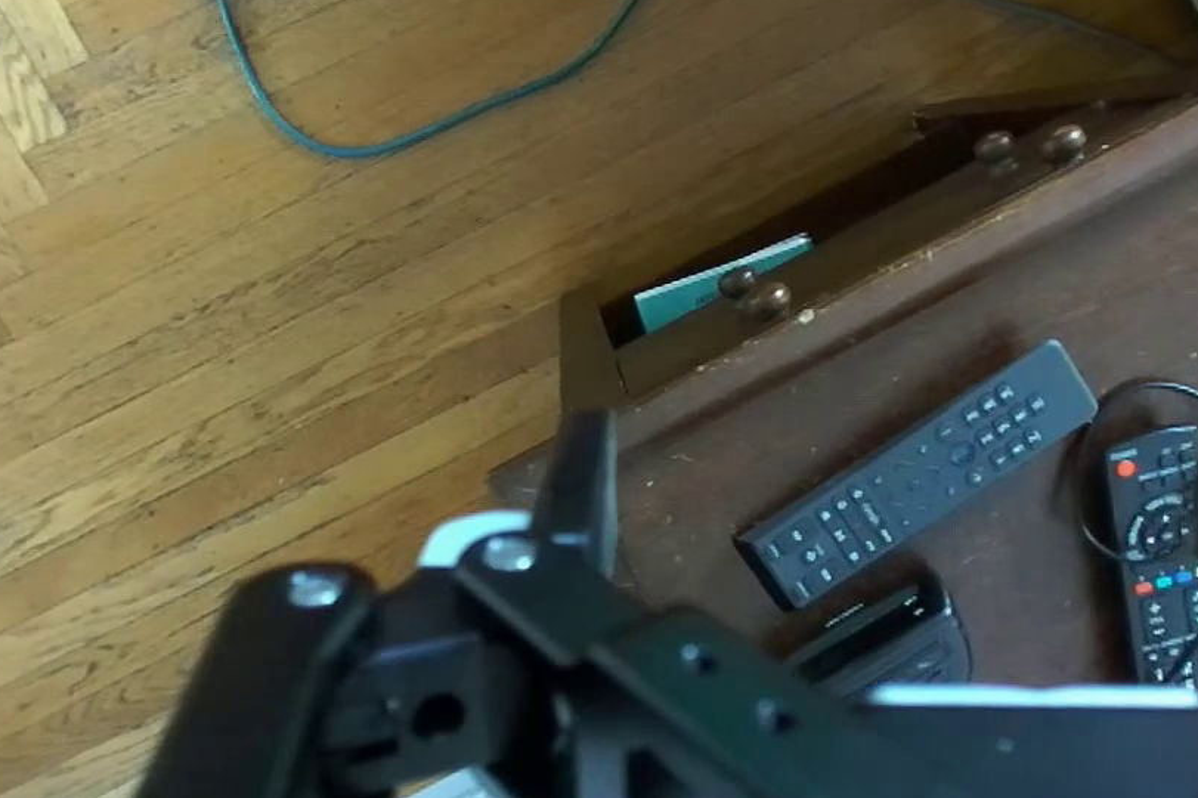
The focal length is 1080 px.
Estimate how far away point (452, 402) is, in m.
1.18
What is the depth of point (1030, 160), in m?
0.65
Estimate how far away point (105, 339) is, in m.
1.13
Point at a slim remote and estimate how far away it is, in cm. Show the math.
Position in the image: (925, 472)
Endpoints: (760, 579), (1080, 376)
Apparent size = sqrt((1080 - 760)**2 + (579 - 376)**2) = 379 px
Actual size ~ 17.9 cm
Depth = focal length * actual size / apparent size = 1080 * 17.9 / 379 = 51.0 cm
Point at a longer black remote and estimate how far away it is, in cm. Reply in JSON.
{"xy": [1169, 544], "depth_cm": 53.2}
